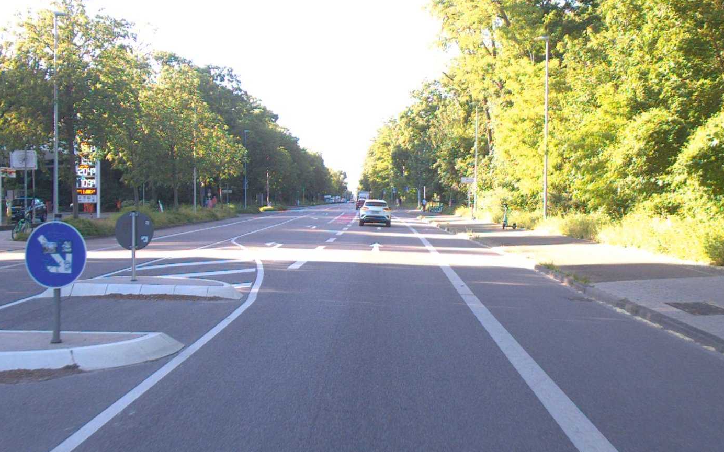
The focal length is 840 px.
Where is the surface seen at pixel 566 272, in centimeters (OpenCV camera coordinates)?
(423, 92, 1736)

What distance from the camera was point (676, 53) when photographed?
91.1ft

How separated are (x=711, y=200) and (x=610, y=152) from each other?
31.0 feet

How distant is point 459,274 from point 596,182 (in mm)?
16207

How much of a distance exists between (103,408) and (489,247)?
2188 centimetres

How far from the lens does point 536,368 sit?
7825mm

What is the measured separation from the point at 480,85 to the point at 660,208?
4360cm

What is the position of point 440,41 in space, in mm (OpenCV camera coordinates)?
(5583, -12571, 59621)

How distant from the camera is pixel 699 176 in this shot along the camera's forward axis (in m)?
21.1

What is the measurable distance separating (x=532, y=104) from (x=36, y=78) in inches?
918

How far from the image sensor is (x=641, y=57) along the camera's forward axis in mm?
32184

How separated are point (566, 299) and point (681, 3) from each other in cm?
1899

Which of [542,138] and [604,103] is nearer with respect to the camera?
[604,103]

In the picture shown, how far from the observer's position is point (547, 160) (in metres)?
39.5

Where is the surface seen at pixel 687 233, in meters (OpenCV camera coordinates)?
(7.56, 0.17, 19.32)

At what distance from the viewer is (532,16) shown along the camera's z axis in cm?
5062

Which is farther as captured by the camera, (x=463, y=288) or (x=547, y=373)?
(x=463, y=288)

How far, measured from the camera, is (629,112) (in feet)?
99.9

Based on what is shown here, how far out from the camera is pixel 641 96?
96.8ft

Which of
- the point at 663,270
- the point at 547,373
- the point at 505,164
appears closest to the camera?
the point at 547,373

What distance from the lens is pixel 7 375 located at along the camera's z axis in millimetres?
7388

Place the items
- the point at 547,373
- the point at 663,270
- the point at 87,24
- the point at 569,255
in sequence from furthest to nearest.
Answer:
the point at 87,24 → the point at 569,255 → the point at 663,270 → the point at 547,373

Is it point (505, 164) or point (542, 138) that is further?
point (505, 164)
